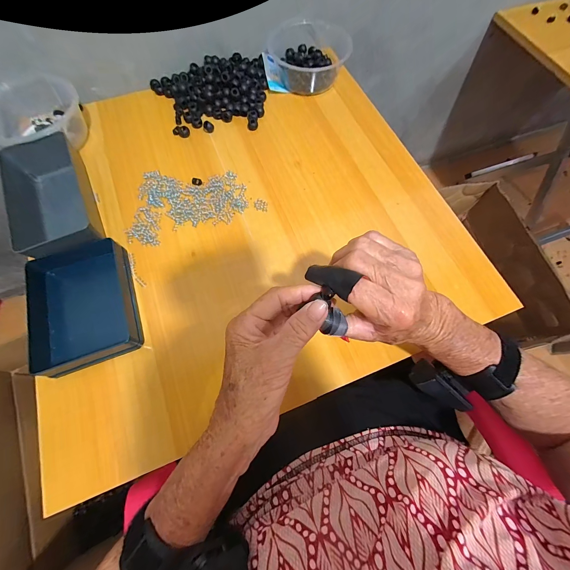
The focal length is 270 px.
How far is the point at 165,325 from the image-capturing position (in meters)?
0.336

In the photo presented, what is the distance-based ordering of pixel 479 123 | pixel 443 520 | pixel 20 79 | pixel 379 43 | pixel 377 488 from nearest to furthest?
pixel 443 520 < pixel 377 488 < pixel 20 79 < pixel 379 43 < pixel 479 123

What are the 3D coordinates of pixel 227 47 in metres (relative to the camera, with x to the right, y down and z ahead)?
(-0.106, -0.439, 0.494)

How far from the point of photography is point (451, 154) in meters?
1.263

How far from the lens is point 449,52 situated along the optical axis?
65.7cm

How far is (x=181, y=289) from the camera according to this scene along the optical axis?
353 millimetres

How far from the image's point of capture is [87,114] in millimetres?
476

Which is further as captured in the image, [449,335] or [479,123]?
[479,123]

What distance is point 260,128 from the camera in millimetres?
464

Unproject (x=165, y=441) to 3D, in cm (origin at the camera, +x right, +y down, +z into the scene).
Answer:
(-12.9, 16.9, 28.9)

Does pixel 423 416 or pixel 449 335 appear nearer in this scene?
pixel 449 335

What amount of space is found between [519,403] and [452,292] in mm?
147

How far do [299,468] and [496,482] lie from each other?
0.516 feet

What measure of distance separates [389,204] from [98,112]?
1.744 feet

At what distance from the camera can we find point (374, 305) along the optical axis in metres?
0.199

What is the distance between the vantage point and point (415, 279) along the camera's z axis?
20.6cm

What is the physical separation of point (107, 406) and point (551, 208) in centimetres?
157.9

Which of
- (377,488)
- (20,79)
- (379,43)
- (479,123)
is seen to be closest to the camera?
(377,488)

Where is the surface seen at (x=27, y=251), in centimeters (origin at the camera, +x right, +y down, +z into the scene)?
(-31.9, -4.2, 33.1)

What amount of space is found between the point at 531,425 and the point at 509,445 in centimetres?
5.3

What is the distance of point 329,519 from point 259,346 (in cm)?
14.5

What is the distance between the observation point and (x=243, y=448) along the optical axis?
0.186 metres

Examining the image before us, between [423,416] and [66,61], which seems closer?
[423,416]
